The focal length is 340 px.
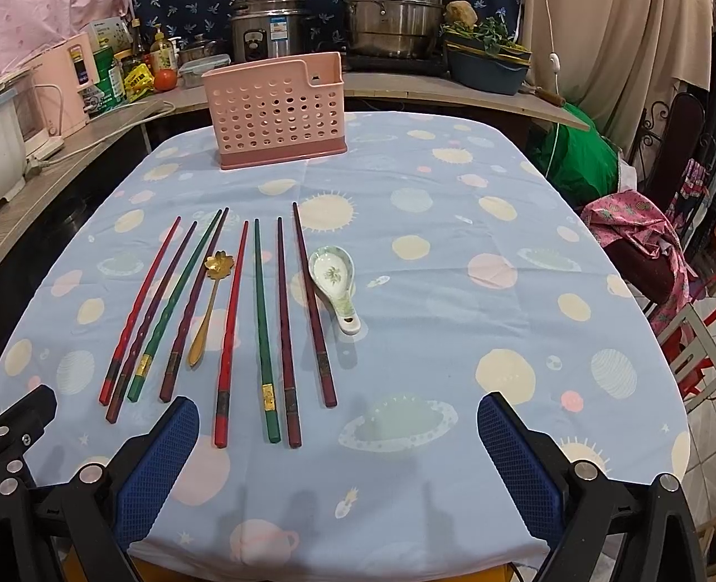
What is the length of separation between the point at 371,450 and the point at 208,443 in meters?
0.103

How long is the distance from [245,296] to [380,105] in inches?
23.48

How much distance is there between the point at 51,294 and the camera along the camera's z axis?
0.917 ft

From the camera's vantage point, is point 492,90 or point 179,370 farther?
point 492,90

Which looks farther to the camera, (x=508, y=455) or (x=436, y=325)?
(x=436, y=325)

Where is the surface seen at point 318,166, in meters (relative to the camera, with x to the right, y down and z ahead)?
(-0.052, -0.167, 0.438)

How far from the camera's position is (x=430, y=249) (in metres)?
0.318

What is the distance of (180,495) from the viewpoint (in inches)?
6.41

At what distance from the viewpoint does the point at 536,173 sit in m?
0.457

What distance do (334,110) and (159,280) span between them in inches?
12.36

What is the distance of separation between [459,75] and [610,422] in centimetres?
86.4

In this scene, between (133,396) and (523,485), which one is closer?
(523,485)

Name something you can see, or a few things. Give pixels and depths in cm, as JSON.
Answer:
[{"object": "pink perforated utensil holder", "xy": [276, 110], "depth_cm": 40.9}, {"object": "blue planet-print tablecloth", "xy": [449, 319], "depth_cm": 26.0}, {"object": "gold flower-headed spoon", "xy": [206, 308], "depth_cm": 26.9}, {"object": "white ceramic spoon", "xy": [334, 279], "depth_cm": 28.9}, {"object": "rice cooker", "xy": [270, 32], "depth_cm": 74.8}]

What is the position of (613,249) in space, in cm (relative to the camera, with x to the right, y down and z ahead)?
(77.2, -13.1, 82.7)

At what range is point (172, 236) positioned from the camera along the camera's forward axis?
1.114 ft

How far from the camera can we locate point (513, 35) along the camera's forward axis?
862 millimetres

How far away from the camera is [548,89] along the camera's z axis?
93.4cm

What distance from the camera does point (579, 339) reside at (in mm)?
244
